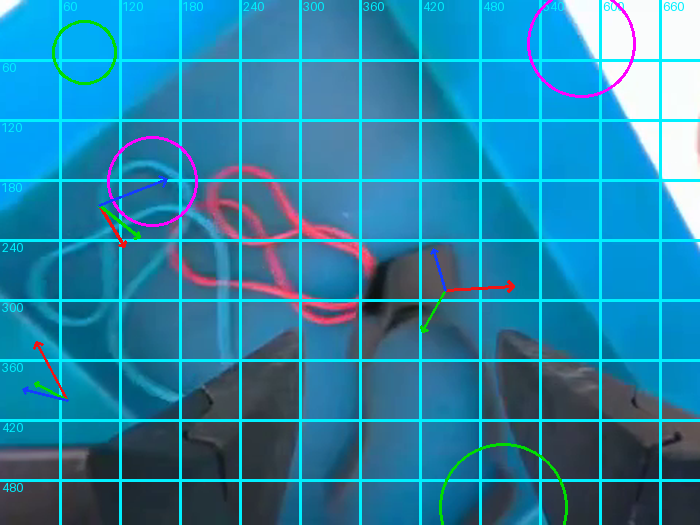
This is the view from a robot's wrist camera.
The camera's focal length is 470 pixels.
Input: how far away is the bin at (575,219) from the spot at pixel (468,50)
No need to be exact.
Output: ~3 inches
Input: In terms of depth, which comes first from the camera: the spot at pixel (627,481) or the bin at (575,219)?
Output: the spot at pixel (627,481)
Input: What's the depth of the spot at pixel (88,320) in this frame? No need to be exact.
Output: ~6 inches
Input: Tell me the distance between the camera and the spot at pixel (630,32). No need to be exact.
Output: ~7 inches
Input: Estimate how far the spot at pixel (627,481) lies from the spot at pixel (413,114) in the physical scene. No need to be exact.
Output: ~5 inches
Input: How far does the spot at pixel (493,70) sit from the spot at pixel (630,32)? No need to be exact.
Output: ~3 inches
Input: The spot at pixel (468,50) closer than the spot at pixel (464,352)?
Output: yes
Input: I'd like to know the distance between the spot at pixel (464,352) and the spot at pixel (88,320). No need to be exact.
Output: ~6 inches
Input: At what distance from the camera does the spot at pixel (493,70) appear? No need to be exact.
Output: ~6 inches
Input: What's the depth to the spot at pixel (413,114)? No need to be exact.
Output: ~7 inches
